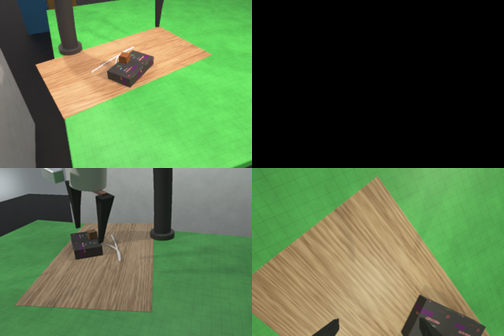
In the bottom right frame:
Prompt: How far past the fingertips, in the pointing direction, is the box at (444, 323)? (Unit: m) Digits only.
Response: 0.098

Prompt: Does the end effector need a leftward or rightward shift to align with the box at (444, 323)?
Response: right

